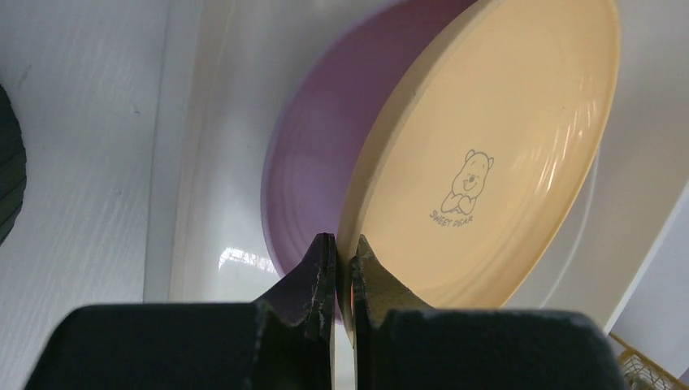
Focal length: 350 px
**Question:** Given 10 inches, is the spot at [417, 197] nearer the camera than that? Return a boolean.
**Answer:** True

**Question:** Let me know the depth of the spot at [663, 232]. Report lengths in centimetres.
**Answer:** Approx. 21.1 centimetres

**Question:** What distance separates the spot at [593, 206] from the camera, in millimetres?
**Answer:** Approx. 243 millimetres

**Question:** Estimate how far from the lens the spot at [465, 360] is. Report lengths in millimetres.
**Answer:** Approx. 30 millimetres

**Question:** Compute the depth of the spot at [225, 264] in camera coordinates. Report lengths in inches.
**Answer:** Approx. 8.4 inches

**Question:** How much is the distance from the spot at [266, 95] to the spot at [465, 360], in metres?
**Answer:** Approx. 0.178 metres

